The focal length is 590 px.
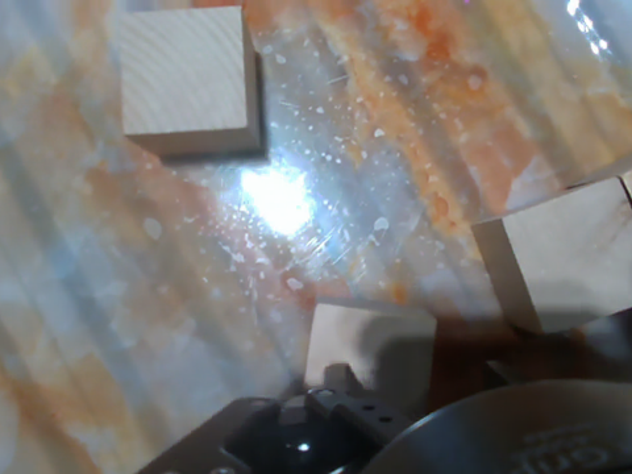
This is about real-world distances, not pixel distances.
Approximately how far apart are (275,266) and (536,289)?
0.116 m

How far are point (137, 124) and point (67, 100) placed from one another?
0.074 metres

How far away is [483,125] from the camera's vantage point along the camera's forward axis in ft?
0.922

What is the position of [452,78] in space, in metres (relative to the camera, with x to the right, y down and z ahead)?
(0.064, -0.075, 0.282)

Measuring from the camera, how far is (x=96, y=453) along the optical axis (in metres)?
0.281

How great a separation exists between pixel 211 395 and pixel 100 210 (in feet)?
0.336

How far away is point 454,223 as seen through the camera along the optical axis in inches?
11.02

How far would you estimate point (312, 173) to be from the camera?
282mm

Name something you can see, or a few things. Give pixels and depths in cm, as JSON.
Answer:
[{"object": "light tan wooden cubes", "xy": [187, 79], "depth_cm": 23.5}]

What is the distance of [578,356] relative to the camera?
27.6 cm

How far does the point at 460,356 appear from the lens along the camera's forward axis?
0.911ft

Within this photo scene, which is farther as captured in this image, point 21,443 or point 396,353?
point 21,443

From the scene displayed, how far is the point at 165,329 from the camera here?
281 millimetres

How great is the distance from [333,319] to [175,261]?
0.092 meters

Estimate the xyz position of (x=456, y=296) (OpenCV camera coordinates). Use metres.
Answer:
(0.066, 0.028, 0.279)

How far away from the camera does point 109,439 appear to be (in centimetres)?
28.1

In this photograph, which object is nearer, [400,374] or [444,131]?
[400,374]
